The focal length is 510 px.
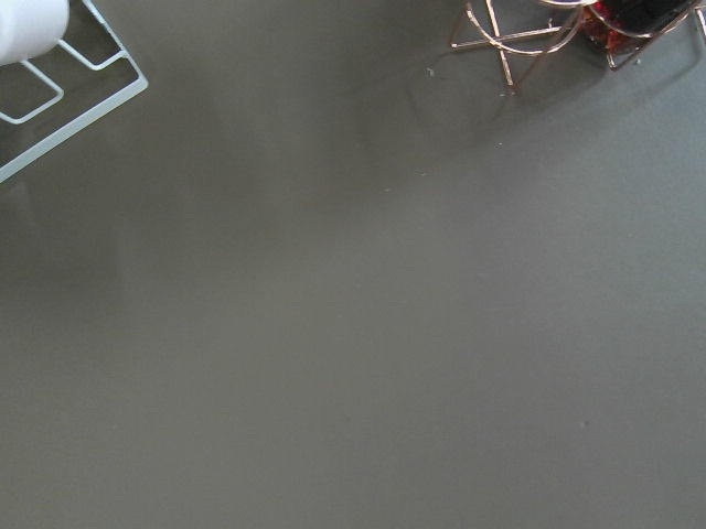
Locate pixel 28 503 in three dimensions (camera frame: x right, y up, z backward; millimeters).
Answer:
(-235, -171, -368)

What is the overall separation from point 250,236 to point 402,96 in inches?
6.47

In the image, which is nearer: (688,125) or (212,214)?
(212,214)

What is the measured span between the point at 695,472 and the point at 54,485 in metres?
0.483

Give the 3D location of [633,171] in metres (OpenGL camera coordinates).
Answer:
(0.227, 0.078, -0.416)

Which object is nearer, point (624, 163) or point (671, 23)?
point (671, 23)

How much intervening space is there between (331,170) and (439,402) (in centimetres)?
19.7

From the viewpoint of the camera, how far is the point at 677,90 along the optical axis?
425 mm

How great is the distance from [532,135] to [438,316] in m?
0.166

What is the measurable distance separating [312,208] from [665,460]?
0.336 metres

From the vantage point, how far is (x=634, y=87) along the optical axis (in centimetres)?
42.3

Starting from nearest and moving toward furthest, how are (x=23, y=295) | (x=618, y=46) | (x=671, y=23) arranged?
(x=671, y=23), (x=23, y=295), (x=618, y=46)

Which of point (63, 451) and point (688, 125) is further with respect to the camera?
point (688, 125)

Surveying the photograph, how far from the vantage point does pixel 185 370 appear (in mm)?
383

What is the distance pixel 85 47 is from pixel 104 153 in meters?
0.086

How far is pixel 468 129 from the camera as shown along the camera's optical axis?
41.1 cm

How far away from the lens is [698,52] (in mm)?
430

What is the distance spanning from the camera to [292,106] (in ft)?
1.333

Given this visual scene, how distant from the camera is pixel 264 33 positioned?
41.1 cm

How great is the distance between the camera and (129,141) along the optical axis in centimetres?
39.8

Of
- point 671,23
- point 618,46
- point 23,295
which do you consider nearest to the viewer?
point 671,23

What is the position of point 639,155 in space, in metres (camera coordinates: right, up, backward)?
(0.233, 0.091, -0.418)

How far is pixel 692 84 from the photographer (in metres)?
0.426
